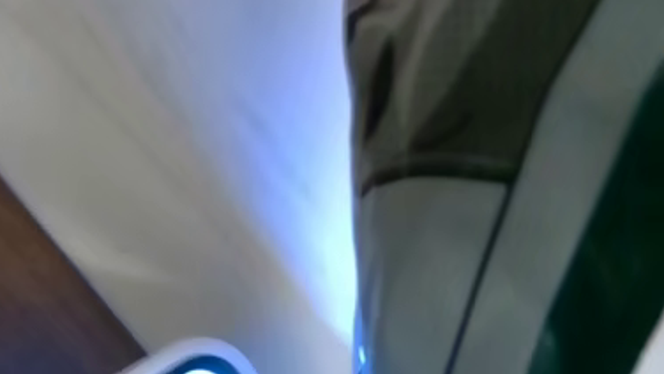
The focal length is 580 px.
how far away is the point at <80, 74> from the camera in this shot
Answer: 275 mm
Distance of the point at <233, 283> from the lens?
Answer: 277 mm
What distance separates the point at <83, 44> from the camera?
Answer: 267 mm
how far away is the point at <133, 332> from the camera in this shot
Answer: 324 mm
What's the as-the-crow-flies distance from the point at <20, 110> to the point at <200, 260>?
Answer: 117 mm
Estimate the distance from the camera to the point at <110, 366>.
Answer: 300 mm
